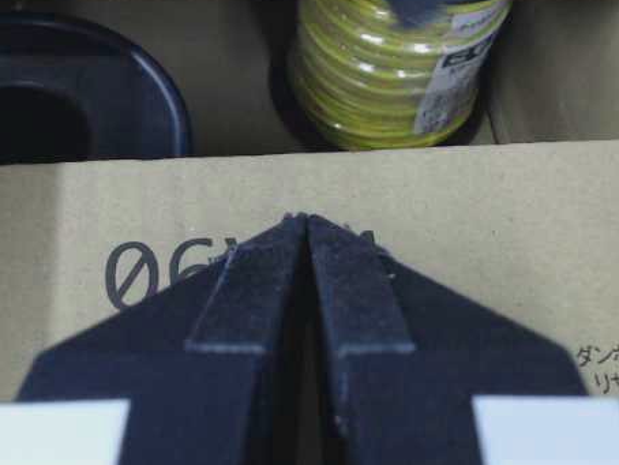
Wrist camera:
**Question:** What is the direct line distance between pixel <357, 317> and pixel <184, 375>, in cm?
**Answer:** 2.5 cm

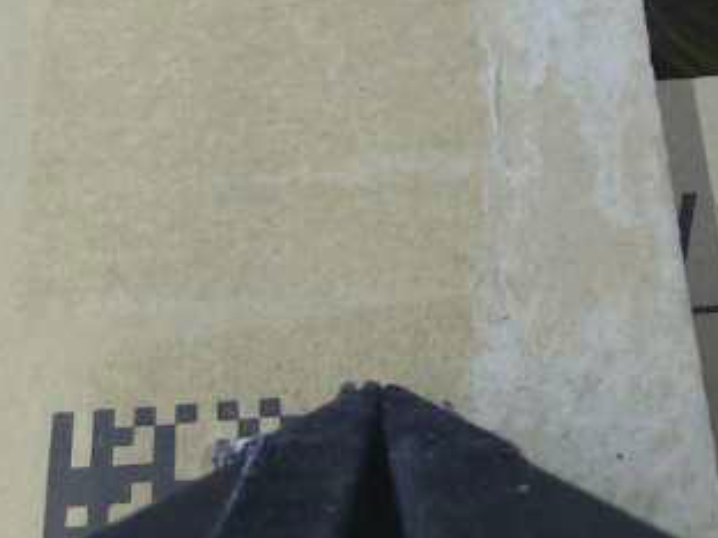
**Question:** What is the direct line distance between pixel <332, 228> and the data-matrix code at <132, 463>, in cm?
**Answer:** 4.0 cm

